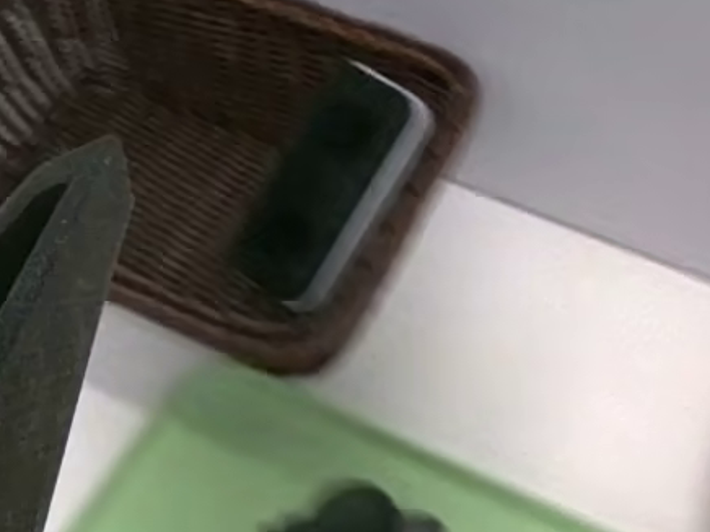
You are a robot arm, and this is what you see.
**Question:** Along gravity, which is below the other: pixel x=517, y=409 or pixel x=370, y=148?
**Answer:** Of pixel x=517, y=409 and pixel x=370, y=148, pixel x=517, y=409 is lower.

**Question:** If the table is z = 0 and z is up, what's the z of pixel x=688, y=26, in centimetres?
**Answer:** Pixel x=688, y=26 is 17.4 cm above the table.

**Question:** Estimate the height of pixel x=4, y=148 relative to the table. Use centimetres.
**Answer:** Pixel x=4, y=148 is 2.5 cm above the table.

